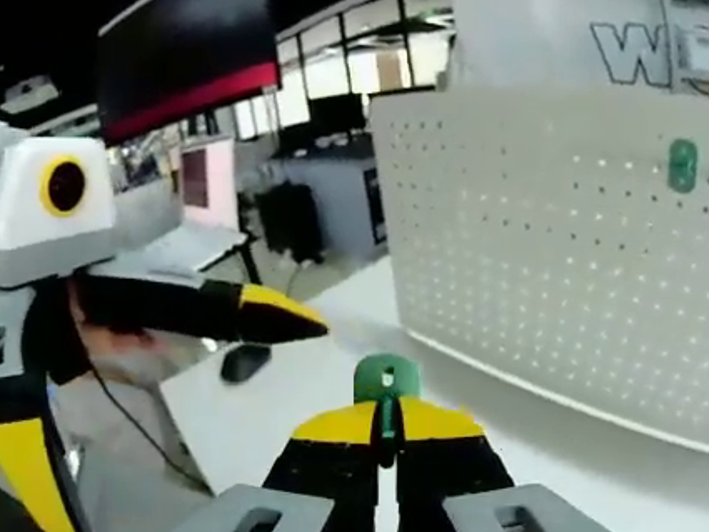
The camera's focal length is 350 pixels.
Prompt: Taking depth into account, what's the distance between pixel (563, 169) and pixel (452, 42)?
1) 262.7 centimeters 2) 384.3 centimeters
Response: 1

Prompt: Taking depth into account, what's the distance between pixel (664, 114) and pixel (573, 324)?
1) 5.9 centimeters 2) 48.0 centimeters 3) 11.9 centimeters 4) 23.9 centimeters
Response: 4

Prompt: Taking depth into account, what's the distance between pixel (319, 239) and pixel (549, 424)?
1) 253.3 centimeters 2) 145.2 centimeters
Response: 1

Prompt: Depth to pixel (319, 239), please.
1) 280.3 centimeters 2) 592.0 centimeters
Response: 1

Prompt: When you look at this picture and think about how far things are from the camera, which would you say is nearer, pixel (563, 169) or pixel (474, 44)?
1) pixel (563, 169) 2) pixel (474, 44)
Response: 1

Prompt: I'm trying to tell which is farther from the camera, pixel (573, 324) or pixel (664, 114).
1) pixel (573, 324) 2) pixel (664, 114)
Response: 1

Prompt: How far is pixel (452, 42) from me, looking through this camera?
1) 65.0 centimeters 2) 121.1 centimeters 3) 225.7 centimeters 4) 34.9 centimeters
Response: 3

